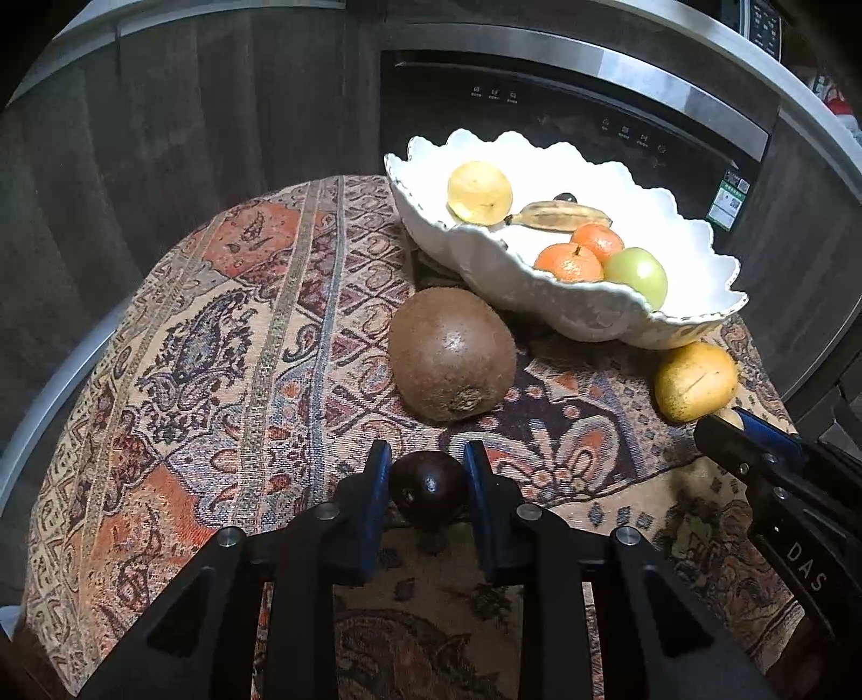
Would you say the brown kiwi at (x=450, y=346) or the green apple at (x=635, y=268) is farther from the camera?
the green apple

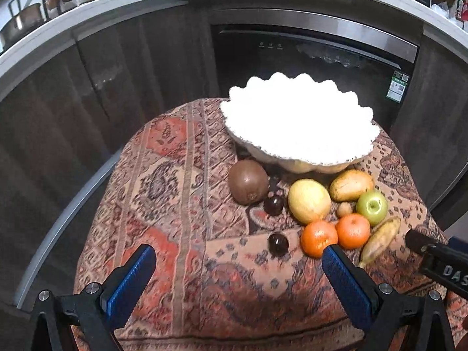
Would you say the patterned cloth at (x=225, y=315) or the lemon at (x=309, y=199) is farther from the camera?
the lemon

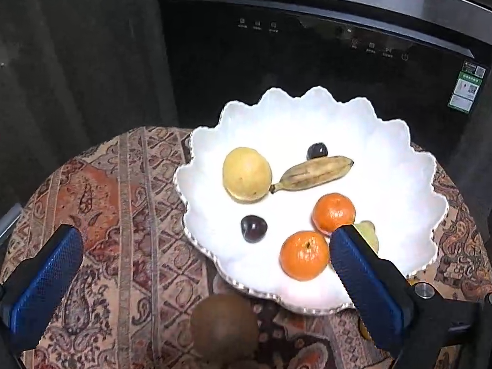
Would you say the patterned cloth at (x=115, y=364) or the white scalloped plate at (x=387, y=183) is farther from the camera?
the white scalloped plate

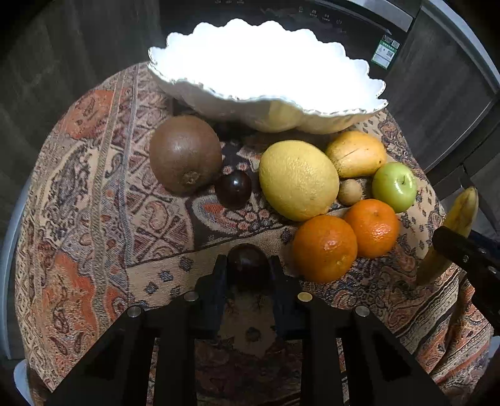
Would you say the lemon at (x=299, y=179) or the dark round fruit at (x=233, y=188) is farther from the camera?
the dark round fruit

